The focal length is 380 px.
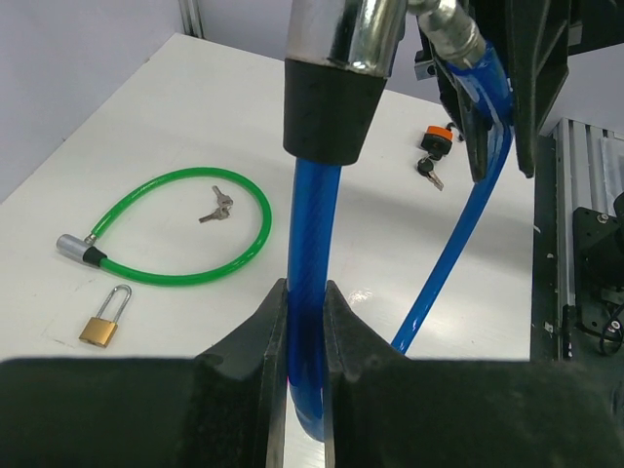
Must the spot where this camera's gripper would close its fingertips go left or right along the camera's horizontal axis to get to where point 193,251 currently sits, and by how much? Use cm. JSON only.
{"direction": "left", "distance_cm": 15.0}

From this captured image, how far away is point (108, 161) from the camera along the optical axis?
55.2 cm

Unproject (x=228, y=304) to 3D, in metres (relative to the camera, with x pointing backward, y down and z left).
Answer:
(-0.447, 0.077, 0.101)

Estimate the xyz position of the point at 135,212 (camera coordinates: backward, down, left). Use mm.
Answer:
(-507, -36, 241)

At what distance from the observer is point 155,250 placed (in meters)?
0.479

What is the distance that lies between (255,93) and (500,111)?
1.908ft

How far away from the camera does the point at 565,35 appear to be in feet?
0.558

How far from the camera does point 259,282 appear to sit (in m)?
0.466

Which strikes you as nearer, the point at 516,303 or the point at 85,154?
the point at 516,303

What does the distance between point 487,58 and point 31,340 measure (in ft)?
1.626

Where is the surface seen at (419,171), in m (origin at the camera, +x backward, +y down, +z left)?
(-0.579, -0.104, -0.161)

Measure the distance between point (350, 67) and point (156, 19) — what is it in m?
0.756

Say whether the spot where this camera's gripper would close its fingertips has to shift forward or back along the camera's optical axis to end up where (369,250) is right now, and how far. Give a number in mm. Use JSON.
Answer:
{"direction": "forward", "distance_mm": 353}

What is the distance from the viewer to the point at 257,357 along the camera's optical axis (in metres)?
0.076

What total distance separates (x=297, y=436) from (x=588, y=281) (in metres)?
0.417

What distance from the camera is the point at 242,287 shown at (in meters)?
0.460

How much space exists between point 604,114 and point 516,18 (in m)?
0.696

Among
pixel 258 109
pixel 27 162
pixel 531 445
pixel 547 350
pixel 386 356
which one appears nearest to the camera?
pixel 531 445

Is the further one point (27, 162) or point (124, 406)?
point (27, 162)

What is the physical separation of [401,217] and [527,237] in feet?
0.601

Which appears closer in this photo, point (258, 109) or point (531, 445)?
point (531, 445)

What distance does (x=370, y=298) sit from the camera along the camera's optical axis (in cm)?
46.4

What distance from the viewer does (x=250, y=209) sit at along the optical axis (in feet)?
1.719

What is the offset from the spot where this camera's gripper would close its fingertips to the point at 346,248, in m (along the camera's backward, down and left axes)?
(-0.352, -0.007, -0.046)

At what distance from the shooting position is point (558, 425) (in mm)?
31

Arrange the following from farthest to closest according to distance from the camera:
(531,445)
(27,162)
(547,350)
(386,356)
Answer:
(27,162) → (547,350) → (386,356) → (531,445)

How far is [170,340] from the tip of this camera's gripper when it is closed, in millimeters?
327
